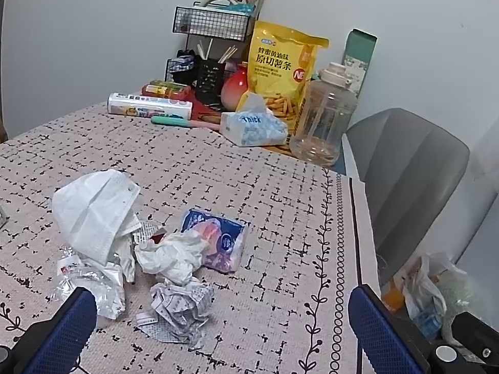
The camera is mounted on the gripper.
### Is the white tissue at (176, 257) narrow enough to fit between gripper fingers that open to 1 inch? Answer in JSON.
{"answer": false}

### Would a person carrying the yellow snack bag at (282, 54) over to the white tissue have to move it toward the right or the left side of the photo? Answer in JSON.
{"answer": "left"}

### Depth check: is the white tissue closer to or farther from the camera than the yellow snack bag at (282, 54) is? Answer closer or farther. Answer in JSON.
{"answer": "closer"}

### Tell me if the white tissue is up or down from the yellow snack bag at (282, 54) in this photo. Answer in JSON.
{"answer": "down"}

